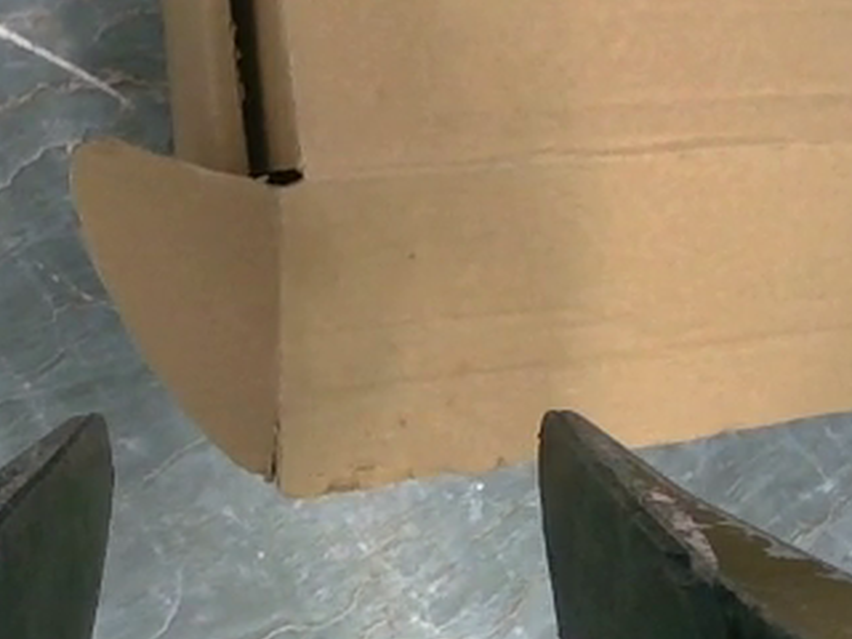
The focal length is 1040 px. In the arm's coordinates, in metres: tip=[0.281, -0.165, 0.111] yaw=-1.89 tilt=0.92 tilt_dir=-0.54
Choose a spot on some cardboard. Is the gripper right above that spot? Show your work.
Cardboard: at (680, 33)
Where the gripper would land: (269, 420)
Gap right in the picture ≈ 0.068 m
Gap up in the picture ≈ 0.066 m
Picture right, in the arm's axes = (cos(yaw), sin(yaw)) = (cos(-1.89), sin(-1.89)) = (-0.314, -0.949)
Picture up, in the arm's axes = (-sin(yaw), cos(yaw)) = (0.949, -0.314)
Move = gap right × picture right + gap up × picture up = 0.068 × (-0.314, -0.949) + 0.066 × (0.949, -0.314) = (0.041, -0.085) m
New position = tip + move = (0.281, -0.165) + (0.041, -0.085) = (0.322, -0.250) m
Distance to move = √(0.041² + (-0.085)²) = 0.094 m
Lined up (within 0.02 m)? 0.094 ≥ 0.02, so no
